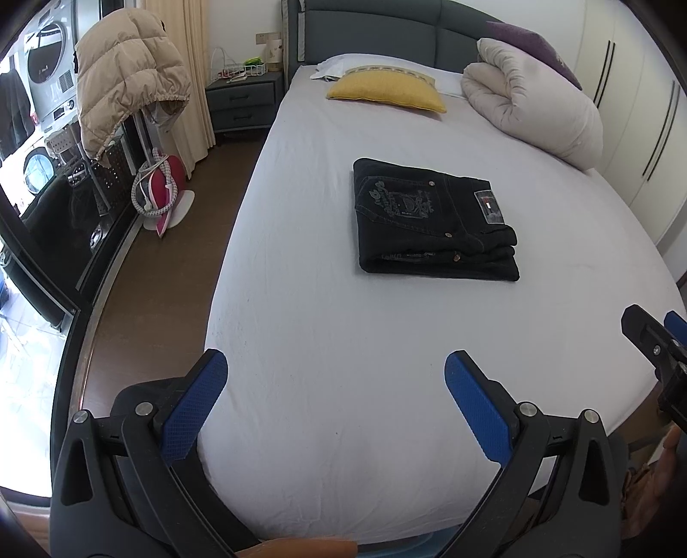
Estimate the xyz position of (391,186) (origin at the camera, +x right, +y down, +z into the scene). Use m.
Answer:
(0.103, -0.178, 0.482)

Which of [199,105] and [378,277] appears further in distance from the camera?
[199,105]

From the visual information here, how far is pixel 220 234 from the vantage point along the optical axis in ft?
4.04

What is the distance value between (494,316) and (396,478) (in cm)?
27.5

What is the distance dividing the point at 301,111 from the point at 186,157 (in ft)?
3.49

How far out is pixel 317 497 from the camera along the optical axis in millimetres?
223

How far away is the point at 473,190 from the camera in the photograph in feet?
1.60

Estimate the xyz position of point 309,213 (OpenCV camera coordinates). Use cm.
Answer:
(-4.9, -11.8, 46.8)

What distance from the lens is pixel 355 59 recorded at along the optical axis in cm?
120.8

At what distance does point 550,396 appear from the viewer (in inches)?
11.01

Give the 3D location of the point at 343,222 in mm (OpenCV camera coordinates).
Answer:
(11, -99, 458)

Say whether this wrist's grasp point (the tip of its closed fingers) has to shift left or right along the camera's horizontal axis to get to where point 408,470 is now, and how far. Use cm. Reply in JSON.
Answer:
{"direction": "right", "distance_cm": 8.2}

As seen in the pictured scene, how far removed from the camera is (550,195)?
610 millimetres

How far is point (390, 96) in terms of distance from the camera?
84.4 centimetres

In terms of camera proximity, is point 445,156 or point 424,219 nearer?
point 424,219

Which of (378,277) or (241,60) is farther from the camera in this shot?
(241,60)

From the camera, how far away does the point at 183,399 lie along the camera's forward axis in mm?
72

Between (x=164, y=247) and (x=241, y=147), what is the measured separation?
1.00 metres

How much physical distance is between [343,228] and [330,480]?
1.229 ft

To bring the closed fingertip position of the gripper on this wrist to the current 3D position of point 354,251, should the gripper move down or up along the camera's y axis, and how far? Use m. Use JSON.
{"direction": "up", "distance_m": 0.079}

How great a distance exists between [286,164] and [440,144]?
462 mm

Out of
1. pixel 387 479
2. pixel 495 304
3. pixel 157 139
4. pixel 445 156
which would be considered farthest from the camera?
pixel 157 139

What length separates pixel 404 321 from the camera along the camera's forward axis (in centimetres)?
35.5

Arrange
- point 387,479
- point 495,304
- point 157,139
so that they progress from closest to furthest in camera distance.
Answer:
point 387,479
point 495,304
point 157,139

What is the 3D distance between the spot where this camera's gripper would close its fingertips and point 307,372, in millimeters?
201

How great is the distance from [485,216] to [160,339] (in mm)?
1181

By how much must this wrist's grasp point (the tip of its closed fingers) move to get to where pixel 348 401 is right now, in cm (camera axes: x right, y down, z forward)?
(1.4, 10.9, 16.3)
